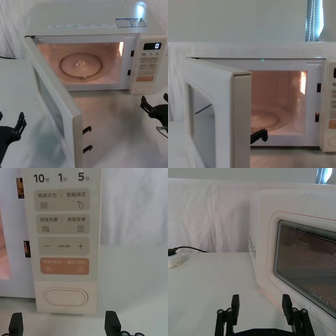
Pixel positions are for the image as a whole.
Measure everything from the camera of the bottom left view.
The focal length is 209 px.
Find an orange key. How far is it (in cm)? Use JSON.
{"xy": [64, 266], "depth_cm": 24.8}
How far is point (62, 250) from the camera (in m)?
0.24
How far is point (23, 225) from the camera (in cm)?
23.5
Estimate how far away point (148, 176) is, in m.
0.49
